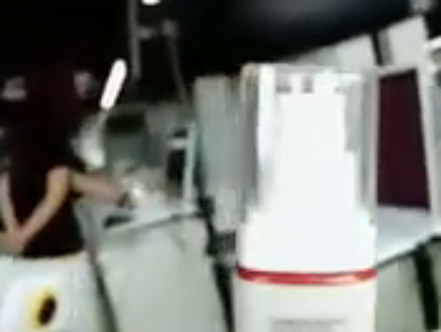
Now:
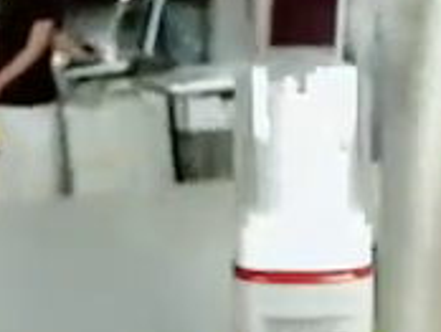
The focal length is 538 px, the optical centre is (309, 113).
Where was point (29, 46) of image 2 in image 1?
[48, 196]
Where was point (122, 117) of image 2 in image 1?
[159, 256]
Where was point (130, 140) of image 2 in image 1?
[172, 278]
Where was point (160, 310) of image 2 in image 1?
out of view
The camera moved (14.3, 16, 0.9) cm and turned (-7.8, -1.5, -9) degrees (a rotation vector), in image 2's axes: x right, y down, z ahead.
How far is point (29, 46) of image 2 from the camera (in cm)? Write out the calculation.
In image 1: (48, 196)
Lens distortion: too large to triangulate
Depth by eye: about 184.8 cm
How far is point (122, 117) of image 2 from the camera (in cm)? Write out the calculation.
In image 1: (159, 256)
Lens distortion: too large to triangulate
Depth by eye: about 187.7 cm
